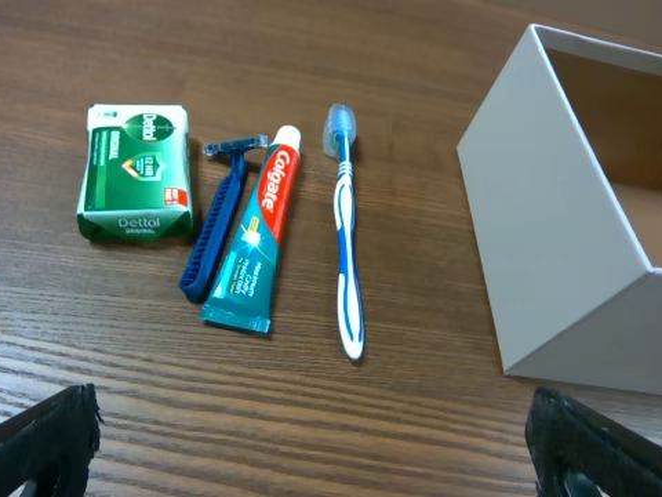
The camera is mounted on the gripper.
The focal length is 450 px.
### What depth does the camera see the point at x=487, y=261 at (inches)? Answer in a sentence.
It's roughly 11.2 inches from the lens.

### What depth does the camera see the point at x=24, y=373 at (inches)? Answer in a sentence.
It's roughly 7.5 inches from the lens.

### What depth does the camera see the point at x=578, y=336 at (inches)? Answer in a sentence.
It's roughly 8.3 inches from the lens.

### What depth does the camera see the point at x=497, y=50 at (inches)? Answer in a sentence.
It's roughly 18.9 inches from the lens.

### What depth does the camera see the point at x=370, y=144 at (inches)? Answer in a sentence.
It's roughly 13.3 inches from the lens.

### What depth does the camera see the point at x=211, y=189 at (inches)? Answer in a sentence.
It's roughly 10.9 inches from the lens.

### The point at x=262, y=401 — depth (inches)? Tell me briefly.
8.2 inches, roughly.

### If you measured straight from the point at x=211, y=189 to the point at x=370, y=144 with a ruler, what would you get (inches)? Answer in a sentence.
They're about 5.0 inches apart.

